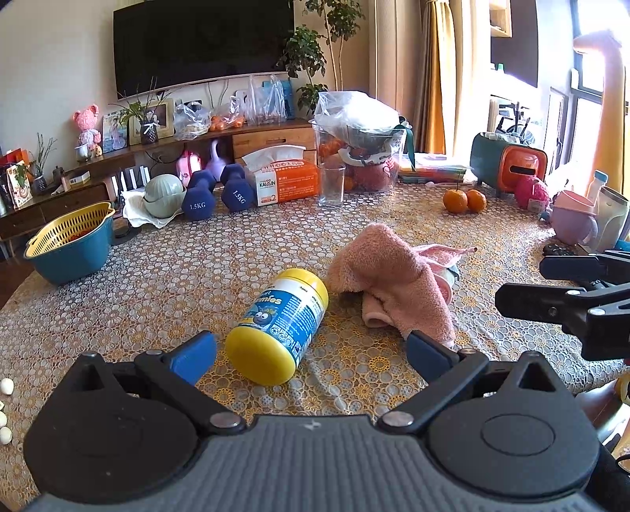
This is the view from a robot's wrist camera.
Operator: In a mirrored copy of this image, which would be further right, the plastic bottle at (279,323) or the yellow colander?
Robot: the yellow colander
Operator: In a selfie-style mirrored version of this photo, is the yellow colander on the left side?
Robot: no
